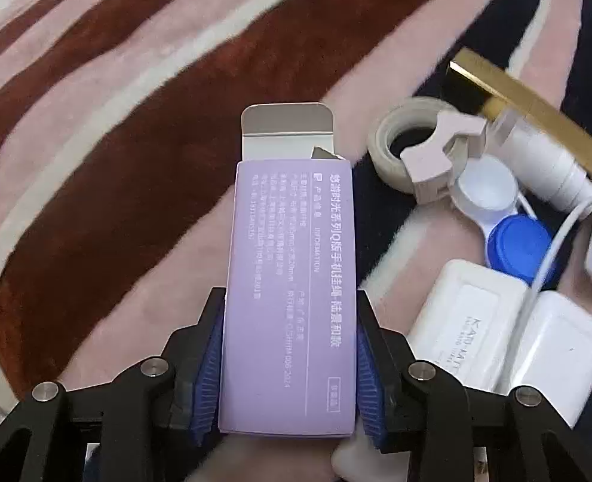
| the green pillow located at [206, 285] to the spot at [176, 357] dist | green pillow not visible |
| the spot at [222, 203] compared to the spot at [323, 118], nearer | the spot at [323, 118] |
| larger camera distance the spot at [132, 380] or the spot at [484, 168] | the spot at [484, 168] |
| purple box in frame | yes |
